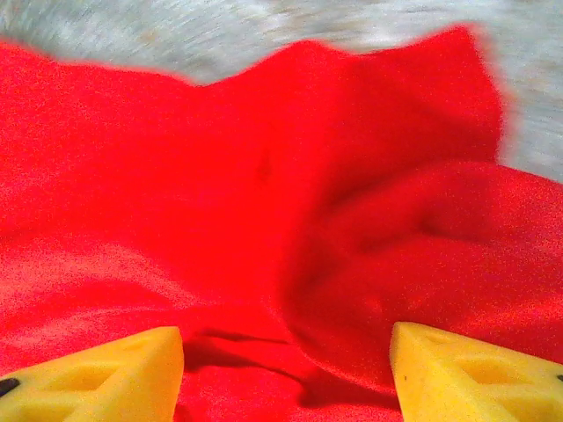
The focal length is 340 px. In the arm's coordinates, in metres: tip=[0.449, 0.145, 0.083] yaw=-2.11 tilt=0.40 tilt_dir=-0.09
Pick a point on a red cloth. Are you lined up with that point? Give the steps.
Red cloth: pixel (313, 200)
Spot straight below the gripper: (307, 286)
Error right in the picture ≈ 0.003 m
Error up in the picture ≈ 0.036 m
Picture right, in the arm's axes = (cos(yaw), sin(yaw)) = (cos(-2.11), sin(-2.11)) = (-0.513, -0.858)
Picture up, in the arm's axes = (-sin(yaw), cos(yaw)) = (0.858, -0.513)
Move = error right · picture right + error up · picture up = 0.003 · (-0.513, -0.858) + 0.036 · (0.858, -0.513) = (0.029, -0.021) m
Target = tip + move = (0.449, 0.145) + (0.029, -0.021) = (0.478, 0.124) m
Distance to move = √(0.029² + (-0.021)²) = 0.036 m
Lined up (within 0.02 m)? 0.036 ≥ 0.02, so no
